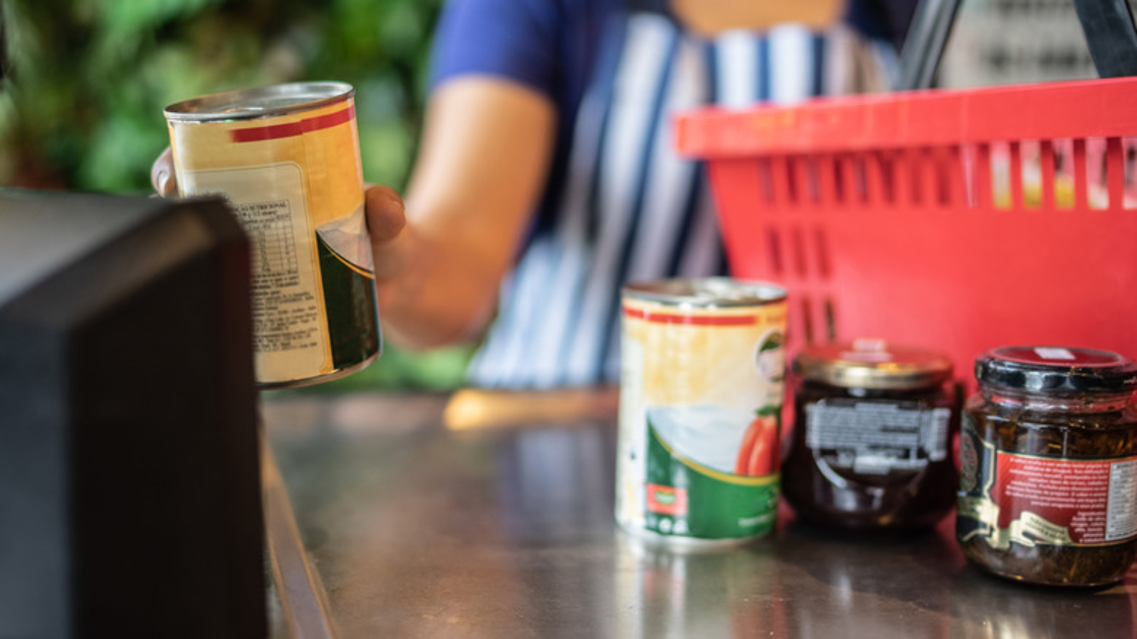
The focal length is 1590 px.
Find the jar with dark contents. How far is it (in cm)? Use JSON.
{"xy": [872, 436], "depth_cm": 67.9}
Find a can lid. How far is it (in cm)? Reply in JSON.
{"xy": [258, 101], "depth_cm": 63.9}
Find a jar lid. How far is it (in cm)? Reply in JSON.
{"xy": [872, 365], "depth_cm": 67.9}
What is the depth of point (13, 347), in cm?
49.6
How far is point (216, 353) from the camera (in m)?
0.52
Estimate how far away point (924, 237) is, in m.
0.74
